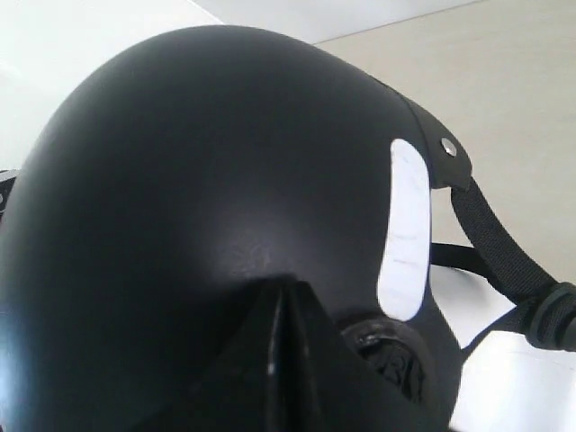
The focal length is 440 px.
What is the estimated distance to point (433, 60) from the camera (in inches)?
25.10

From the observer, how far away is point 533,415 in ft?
1.016

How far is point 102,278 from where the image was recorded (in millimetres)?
112

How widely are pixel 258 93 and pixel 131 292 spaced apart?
65 mm

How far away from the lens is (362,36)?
818 mm

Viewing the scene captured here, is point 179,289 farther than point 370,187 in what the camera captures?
No

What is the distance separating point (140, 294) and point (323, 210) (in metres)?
0.052

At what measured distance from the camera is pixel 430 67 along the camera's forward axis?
0.637m

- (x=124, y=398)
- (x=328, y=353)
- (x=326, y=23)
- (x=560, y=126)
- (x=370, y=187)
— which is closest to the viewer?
(x=328, y=353)

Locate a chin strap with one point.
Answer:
(495,244)

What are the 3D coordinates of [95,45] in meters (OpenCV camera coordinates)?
(-0.337, -0.267, 0.789)

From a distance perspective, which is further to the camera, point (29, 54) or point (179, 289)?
point (29, 54)

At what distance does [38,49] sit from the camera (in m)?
0.729

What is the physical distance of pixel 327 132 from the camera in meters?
0.132

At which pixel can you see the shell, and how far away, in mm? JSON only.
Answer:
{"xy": [208, 153], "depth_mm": 121}

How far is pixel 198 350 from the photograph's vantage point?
0.110 metres

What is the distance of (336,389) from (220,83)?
3.63 inches

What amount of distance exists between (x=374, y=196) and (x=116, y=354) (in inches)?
3.17

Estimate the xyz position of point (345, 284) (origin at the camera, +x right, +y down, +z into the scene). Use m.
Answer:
(0.016, 0.024, 0.120)
